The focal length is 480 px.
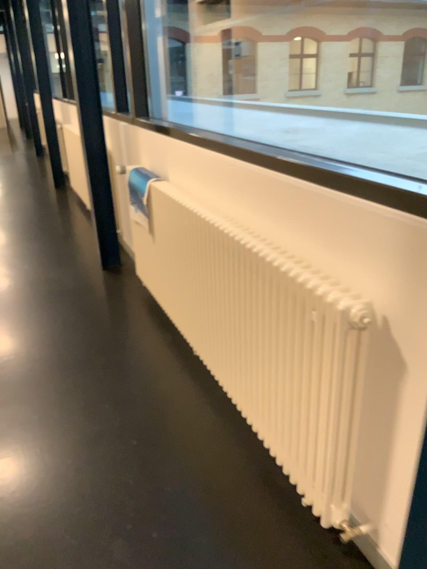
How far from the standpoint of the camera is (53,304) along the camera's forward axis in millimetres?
3152

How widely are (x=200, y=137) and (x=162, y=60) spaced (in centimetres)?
118

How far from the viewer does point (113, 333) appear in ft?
9.07

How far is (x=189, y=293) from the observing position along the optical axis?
2334mm

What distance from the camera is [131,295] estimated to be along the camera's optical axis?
325 centimetres

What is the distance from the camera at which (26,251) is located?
4129 mm

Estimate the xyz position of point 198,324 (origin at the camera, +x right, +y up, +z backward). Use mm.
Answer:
(-70, -222, -2293)

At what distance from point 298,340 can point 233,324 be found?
1.61 feet

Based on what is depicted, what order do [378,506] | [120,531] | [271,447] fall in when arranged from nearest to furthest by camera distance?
1. [378,506]
2. [120,531]
3. [271,447]

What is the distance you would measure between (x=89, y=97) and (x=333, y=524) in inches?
116

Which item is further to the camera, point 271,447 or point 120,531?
point 271,447

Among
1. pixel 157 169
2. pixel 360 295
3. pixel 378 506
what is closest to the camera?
pixel 360 295

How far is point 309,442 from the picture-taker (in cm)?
146

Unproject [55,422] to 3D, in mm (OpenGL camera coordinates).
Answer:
(-676, -620, -2057)

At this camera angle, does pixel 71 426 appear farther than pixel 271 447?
Yes

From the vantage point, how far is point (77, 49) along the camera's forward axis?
124 inches

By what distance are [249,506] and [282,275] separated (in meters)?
0.82

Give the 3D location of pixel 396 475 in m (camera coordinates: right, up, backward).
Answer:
(0.43, -0.46, -1.12)

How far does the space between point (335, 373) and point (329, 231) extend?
39 centimetres

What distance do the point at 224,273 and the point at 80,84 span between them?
6.91 feet

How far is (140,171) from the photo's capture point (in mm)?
3021

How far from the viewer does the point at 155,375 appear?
236 cm
